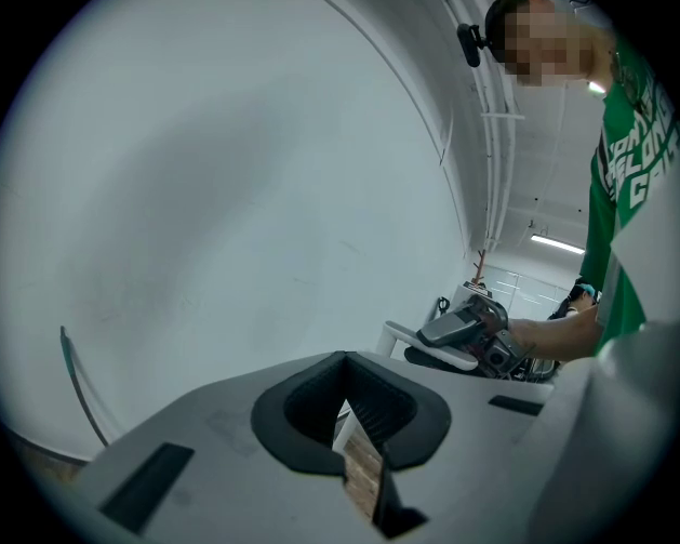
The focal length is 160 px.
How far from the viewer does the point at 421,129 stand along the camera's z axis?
2.431 feet

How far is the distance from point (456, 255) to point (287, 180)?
2549mm

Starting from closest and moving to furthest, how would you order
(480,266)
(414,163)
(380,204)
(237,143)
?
(237,143) → (380,204) → (414,163) → (480,266)

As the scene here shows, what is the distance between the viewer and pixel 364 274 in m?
0.700

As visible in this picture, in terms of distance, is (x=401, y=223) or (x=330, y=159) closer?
(x=330, y=159)

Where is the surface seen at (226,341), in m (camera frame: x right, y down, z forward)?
(-0.310, 0.189, 0.374)

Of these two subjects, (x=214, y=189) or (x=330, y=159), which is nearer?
(x=214, y=189)

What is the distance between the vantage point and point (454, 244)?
184.2 centimetres

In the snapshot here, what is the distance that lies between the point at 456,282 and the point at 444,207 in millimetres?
2137

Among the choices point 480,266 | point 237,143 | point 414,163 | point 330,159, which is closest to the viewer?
point 237,143

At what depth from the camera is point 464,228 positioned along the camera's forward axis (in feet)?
6.935

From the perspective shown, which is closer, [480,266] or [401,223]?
[401,223]

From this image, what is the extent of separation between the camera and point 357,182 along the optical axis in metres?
0.543

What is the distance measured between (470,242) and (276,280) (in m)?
4.088

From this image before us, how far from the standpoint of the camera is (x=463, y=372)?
13.9cm

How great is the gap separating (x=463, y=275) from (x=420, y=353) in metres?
4.159

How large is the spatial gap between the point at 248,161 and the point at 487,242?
4.347m

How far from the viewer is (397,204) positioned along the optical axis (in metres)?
0.743

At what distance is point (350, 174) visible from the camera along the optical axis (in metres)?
0.515

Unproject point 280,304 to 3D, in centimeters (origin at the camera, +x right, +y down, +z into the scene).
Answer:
(-17.8, 9.7, 46.7)

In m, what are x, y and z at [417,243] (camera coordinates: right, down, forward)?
(0.513, -0.186, 1.009)

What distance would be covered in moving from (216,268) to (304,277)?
247 mm

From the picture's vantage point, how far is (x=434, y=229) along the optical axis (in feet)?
3.837
